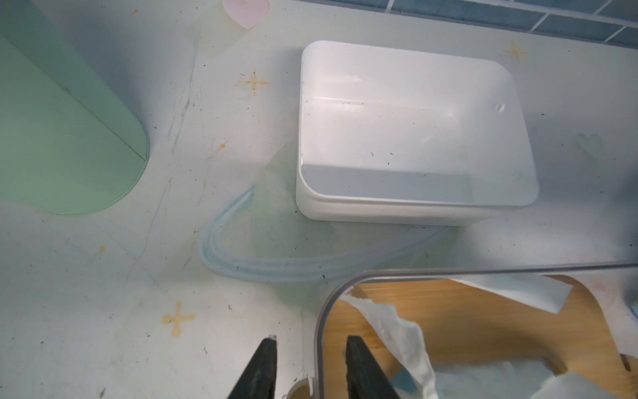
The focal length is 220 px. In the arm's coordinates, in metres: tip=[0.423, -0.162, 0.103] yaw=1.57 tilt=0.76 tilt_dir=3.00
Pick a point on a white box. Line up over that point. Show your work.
White box: pixel (415, 151)
Going straight down, the gripper lands at: (297, 313)
Offset right in the picture ≈ 0.120 m
Offset up in the picture ≈ 0.144 m
Picture right, in the arm's axes = (cos(yaw), sin(yaw)) = (cos(1.57), sin(1.57)) = (0.001, 1.000)
Picture up, in the arm's axes = (-sin(yaw), cos(yaw)) = (-1.000, 0.001)
Move = offset right × picture right + offset up × picture up = 0.120 × (0.001, 1.000) + 0.144 × (-1.000, 0.001) = (-0.144, 0.120) m
New position = tip + move = (0.423, -0.162) + (-0.144, 0.120) = (0.279, -0.042) m
Distance to move = √((-0.144)² + 0.120²) = 0.187 m
Lined up before the move (within 0.02 m)? 0.187 ≥ 0.02, so no
